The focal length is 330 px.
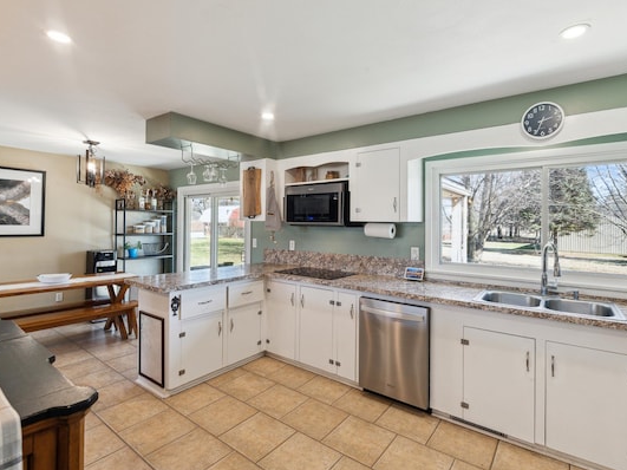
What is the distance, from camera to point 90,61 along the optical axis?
2.25 m

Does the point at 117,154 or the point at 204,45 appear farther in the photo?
the point at 117,154

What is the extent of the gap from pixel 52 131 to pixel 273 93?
9.24 feet

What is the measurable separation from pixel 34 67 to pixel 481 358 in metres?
3.59

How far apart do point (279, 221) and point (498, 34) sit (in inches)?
103

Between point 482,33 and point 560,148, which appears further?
point 560,148

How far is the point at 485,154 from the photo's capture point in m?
2.78

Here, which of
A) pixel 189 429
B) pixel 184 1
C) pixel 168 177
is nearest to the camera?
pixel 184 1

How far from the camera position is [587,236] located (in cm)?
240

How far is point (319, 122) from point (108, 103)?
1841 mm

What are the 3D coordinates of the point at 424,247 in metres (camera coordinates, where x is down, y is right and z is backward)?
(0.12, 1.04, -3.06)

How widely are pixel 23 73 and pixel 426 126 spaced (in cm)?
308

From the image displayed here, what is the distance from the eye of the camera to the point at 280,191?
3.87 metres

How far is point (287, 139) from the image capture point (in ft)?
13.4

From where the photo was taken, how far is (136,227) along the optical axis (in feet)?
18.9

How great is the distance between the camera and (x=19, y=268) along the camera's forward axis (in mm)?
4767

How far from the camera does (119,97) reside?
282 centimetres

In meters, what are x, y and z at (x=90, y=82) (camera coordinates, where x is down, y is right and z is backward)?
(-1.11, -1.61, -2.55)

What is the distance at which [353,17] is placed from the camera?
1700 millimetres

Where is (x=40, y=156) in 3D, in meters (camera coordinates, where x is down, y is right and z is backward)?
(-1.09, -3.79, -4.92)

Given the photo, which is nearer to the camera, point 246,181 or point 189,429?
point 189,429

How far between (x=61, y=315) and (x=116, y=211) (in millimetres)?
2224

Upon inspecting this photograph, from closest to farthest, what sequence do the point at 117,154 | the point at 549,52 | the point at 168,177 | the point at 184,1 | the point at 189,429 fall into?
the point at 184,1 < the point at 549,52 < the point at 189,429 < the point at 117,154 < the point at 168,177
